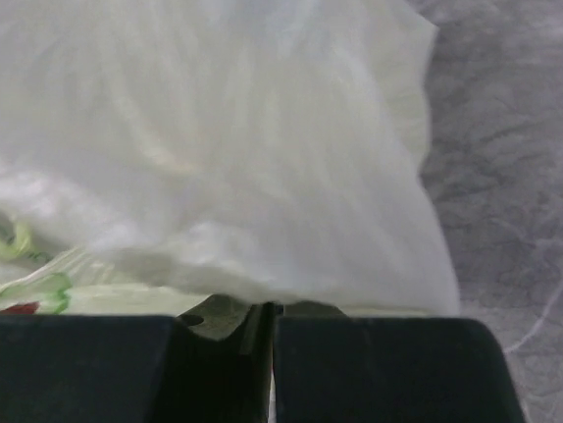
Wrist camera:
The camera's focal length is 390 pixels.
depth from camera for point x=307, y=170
Somewhere near 0.186 m.

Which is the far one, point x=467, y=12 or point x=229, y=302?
Looks like point x=467, y=12.

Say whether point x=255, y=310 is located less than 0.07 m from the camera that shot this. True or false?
False

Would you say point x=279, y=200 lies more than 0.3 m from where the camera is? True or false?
False

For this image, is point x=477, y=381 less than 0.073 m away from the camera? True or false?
True

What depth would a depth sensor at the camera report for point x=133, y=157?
0.207 m.

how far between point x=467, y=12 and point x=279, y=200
The distance is about 0.121 m.

